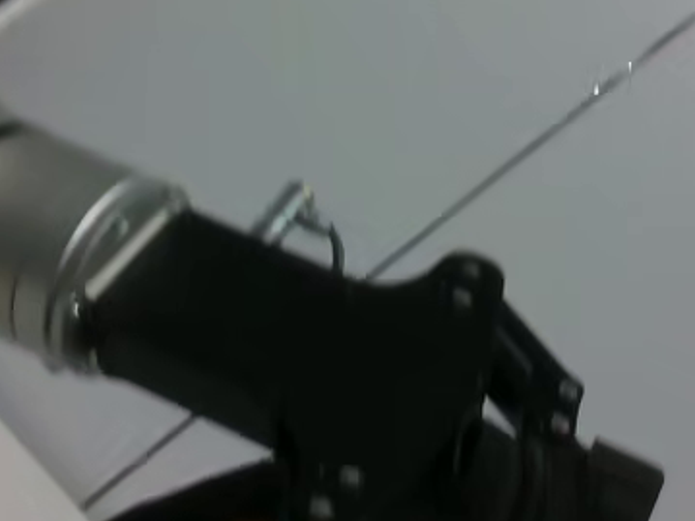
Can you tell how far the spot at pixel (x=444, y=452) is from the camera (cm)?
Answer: 24.8 centimeters
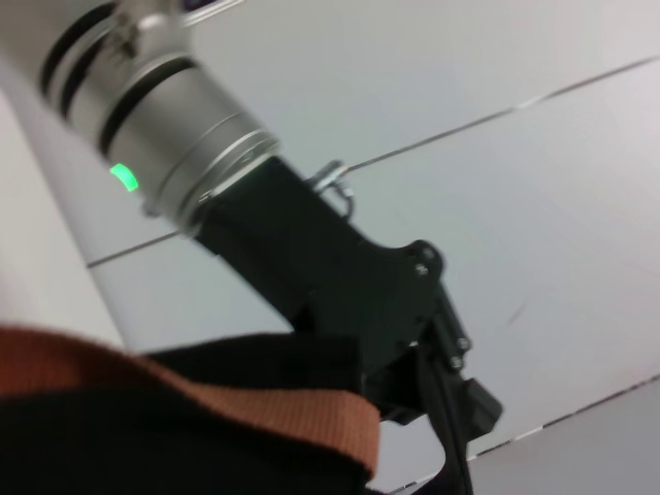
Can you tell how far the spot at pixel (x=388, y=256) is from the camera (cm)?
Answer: 24.6 centimeters
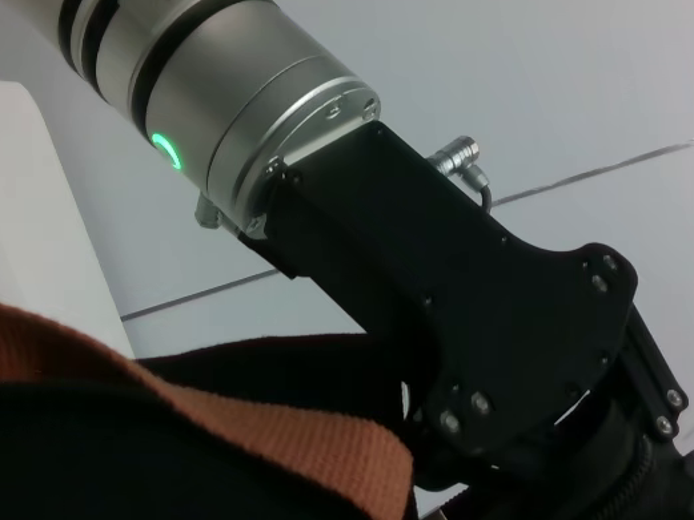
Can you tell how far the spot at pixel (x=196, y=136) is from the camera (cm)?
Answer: 20.5 centimeters
